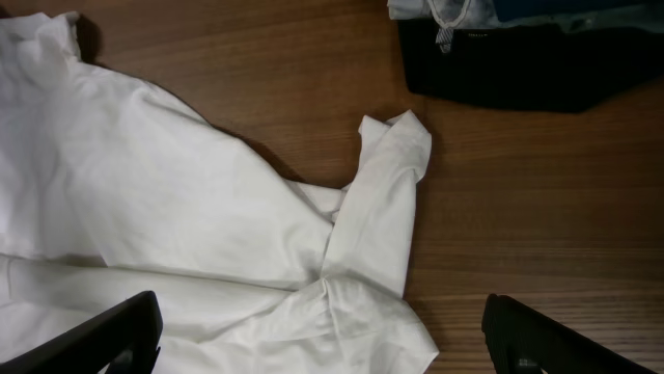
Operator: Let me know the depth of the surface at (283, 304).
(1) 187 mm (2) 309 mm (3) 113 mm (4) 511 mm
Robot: (2)
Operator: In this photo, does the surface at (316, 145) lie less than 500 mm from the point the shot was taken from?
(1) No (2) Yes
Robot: (2)
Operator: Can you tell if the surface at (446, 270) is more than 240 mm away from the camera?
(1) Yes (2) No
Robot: (1)
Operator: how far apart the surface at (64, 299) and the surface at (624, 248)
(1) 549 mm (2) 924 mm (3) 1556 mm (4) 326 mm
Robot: (1)
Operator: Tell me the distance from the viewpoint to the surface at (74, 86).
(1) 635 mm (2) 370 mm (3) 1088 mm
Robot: (2)
